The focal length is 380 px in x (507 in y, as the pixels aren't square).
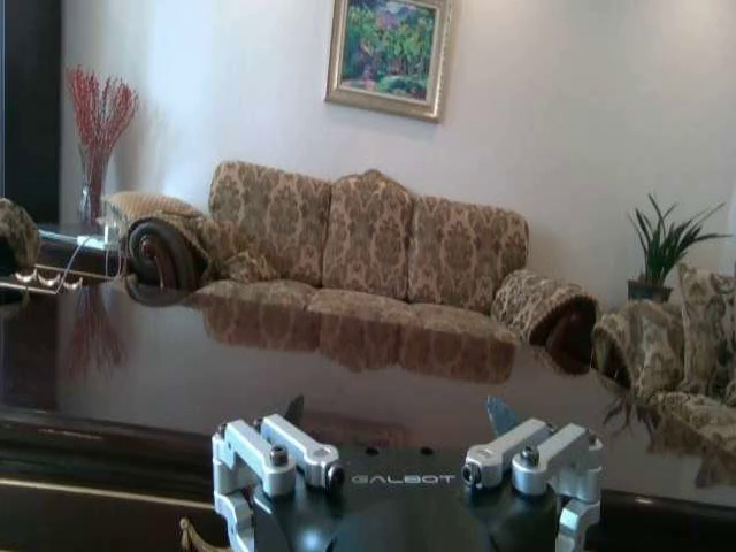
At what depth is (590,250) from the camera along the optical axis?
271.2cm

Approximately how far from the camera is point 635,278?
8.955ft

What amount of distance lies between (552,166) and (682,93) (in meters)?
0.99

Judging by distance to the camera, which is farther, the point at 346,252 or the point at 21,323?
the point at 346,252

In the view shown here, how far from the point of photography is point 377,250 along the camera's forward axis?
2356 millimetres

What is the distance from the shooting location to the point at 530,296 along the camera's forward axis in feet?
6.33

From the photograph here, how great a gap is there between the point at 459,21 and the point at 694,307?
6.326 feet

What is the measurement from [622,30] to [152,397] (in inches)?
127.71

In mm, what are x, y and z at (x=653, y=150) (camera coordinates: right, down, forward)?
(2024, -707, 2671)

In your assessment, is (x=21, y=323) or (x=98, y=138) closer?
(x=21, y=323)

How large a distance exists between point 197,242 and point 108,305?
0.79 meters

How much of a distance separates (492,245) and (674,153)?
1.54 m

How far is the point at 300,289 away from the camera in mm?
2031

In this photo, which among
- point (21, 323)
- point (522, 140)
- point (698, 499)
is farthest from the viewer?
point (522, 140)

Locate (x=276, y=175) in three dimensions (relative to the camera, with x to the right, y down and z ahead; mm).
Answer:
(-601, -504, 2365)

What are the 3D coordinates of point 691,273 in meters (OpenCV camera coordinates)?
(1.262, -0.025, 1.466)

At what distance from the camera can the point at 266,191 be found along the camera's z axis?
7.679 feet

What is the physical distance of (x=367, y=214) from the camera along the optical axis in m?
2.38

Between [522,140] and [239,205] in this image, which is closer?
[239,205]

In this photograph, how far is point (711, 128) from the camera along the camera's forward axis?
2.67 meters

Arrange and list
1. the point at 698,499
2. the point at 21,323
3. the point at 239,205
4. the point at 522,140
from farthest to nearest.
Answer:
the point at 522,140 → the point at 239,205 → the point at 21,323 → the point at 698,499

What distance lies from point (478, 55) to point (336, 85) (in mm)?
1003

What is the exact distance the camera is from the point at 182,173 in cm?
262.2
